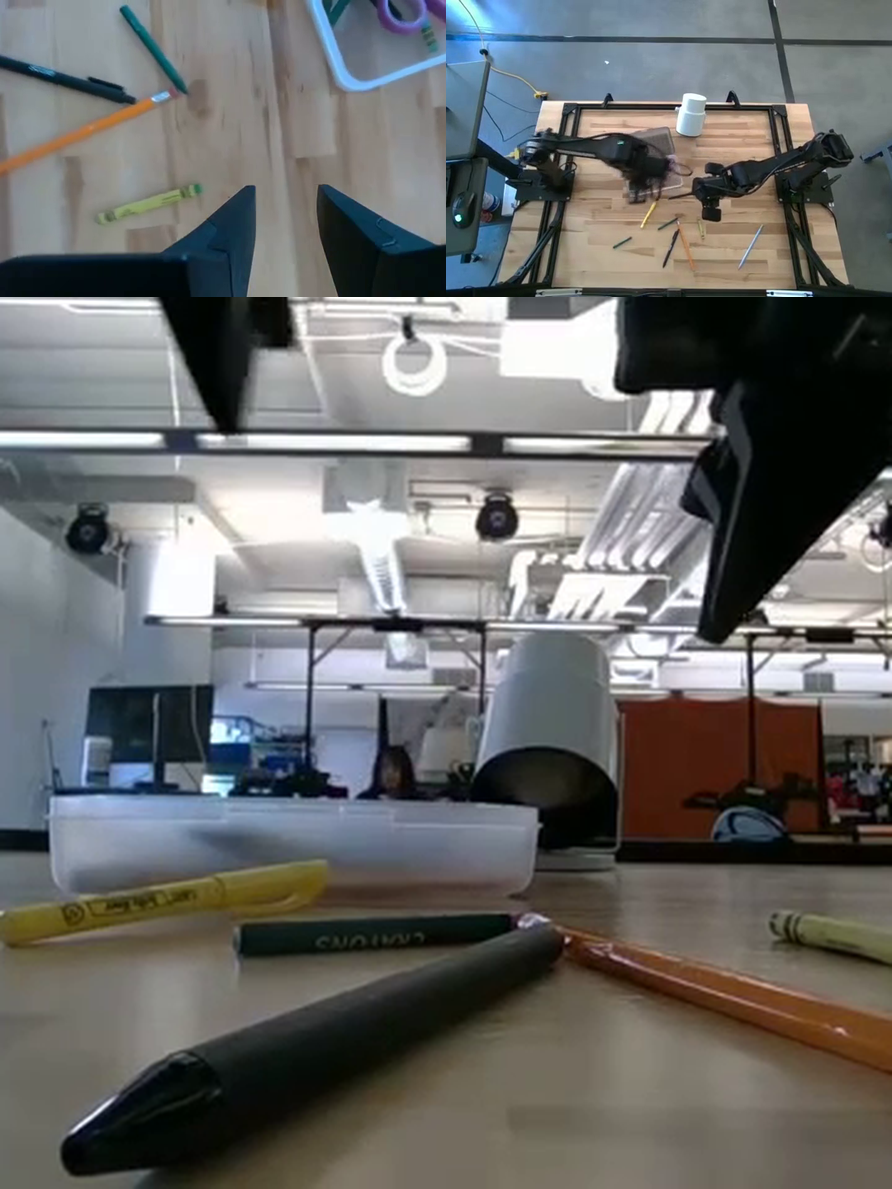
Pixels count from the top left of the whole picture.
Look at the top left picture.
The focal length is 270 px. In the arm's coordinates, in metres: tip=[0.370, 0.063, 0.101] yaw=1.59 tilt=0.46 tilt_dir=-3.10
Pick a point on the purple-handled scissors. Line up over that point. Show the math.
Purple-handled scissors: at (405, 12)
Where the gripper would land: (275, 185)
Gap right in the image ≈ 0.112 m
Gap up in the image ≈ 0.147 m
Image right, in the arm's axes = (cos(yaw), sin(yaw)) = (cos(1.59), sin(1.59)) = (-0.019, 1.000)
Image up, in the arm's axes = (-sin(yaw), cos(yaw)) = (-1.000, -0.019)
Move = gap right × image right + gap up × image up = 0.112 × (-0.019, 1.000) + 0.147 × (-1.000, -0.019) = (-0.149, 0.109) m
Target = tip + move = (0.370, 0.063) + (-0.149, 0.109) = (0.221, 0.172) m
Distance to move = √((-0.149)² + 0.109²) = 0.185 m
Lined up before the move (within 0.02 m)? 0.185 ≥ 0.02, so no
